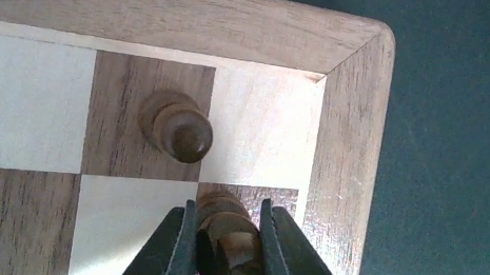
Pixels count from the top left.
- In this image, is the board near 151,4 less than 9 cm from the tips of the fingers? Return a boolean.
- true
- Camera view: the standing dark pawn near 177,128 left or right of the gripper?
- left
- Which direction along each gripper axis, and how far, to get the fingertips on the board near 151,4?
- left: 2.0 cm, up: 4.5 cm, forward: 2.9 cm
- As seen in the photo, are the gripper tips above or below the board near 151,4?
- below
